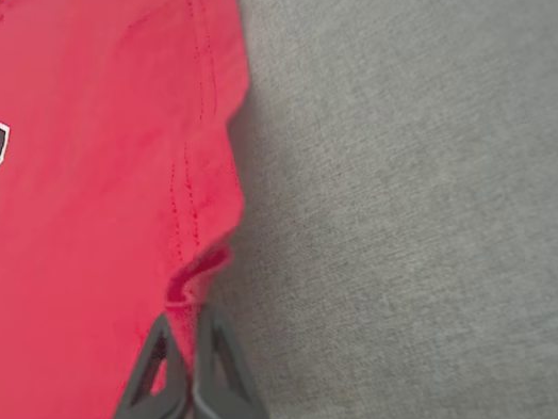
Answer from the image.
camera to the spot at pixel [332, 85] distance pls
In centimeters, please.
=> 17.5 cm
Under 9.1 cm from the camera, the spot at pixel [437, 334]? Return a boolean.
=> false
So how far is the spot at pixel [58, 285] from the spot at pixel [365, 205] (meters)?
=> 0.112 m
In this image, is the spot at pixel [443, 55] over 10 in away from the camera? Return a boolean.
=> false
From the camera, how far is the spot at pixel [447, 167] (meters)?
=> 0.147 m
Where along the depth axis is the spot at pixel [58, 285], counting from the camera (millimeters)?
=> 182 mm
